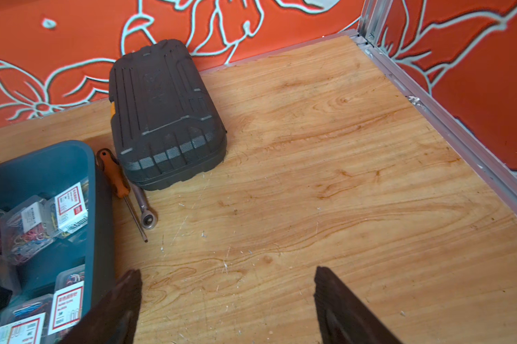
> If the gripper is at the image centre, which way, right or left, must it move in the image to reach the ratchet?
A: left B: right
A
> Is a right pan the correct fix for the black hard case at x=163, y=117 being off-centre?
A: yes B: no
B
